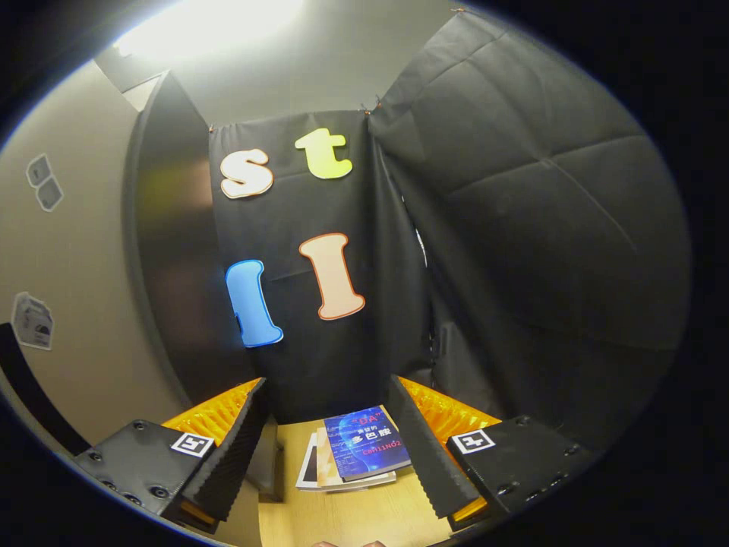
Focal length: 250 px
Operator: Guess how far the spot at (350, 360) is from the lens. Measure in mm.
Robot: Around 786 millimetres.
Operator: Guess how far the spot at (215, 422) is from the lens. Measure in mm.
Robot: Around 77 millimetres.
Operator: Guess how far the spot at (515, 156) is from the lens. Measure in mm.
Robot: Around 378 millimetres.
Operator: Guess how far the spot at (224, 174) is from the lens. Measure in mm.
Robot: Around 673 millimetres.
